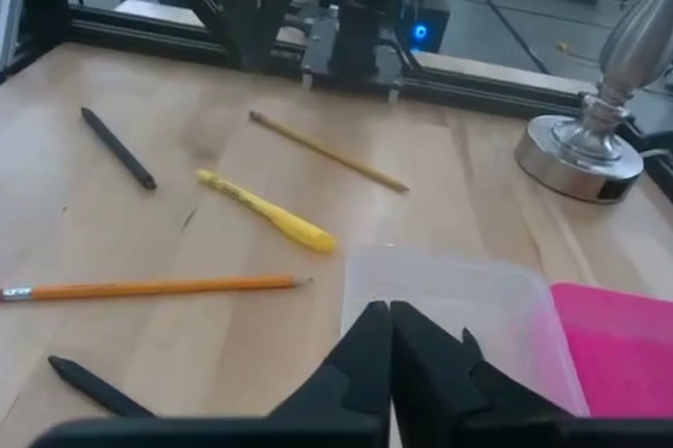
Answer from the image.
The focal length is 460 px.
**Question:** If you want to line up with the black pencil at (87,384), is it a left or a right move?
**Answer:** Left

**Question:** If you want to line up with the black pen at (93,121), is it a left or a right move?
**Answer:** Left

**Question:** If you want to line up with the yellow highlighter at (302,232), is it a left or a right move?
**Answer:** Left

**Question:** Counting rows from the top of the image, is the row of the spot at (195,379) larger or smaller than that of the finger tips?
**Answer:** Larger

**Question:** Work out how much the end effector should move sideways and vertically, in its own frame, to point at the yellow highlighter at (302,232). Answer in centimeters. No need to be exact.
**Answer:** Left by 5 cm; down by 5 cm

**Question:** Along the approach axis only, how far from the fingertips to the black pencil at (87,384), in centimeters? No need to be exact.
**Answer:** 10 cm

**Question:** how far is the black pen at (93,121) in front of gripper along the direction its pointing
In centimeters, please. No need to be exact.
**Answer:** 33 cm

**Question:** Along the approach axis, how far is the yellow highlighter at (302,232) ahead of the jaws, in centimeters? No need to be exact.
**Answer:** 23 cm

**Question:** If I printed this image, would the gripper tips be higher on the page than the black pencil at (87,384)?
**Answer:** Yes

